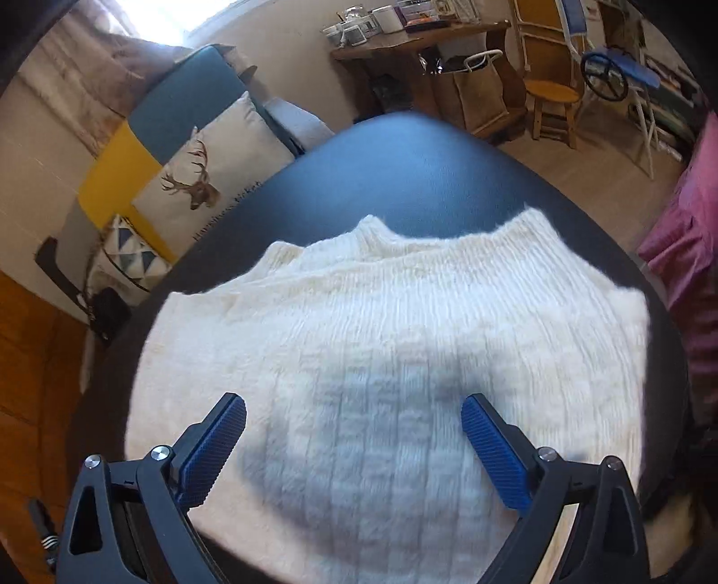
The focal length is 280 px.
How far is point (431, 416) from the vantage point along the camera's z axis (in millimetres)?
151

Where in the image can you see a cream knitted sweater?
(382,351)

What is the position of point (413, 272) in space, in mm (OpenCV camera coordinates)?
(46, -28, 207)

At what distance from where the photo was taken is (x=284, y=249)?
297mm

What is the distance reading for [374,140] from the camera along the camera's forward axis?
332mm

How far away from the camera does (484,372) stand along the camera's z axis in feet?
0.486

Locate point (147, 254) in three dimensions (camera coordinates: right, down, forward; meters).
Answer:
(-0.720, -0.195, 0.767)

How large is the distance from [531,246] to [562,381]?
10.3 centimetres

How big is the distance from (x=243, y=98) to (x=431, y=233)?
828 millimetres

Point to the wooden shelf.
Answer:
[417,43]

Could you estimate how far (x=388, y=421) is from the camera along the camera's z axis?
160 mm

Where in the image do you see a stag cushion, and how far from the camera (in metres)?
(210, 179), 0.675 metres

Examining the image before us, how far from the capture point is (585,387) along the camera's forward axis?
0.364ft

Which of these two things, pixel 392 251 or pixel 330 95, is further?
pixel 330 95

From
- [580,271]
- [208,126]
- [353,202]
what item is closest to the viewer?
[580,271]

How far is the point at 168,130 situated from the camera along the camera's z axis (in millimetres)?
623

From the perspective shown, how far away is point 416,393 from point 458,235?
0.129 m

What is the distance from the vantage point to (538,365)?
0.133 meters

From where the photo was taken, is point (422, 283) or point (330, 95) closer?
point (422, 283)

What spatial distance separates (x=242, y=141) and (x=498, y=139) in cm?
94.3
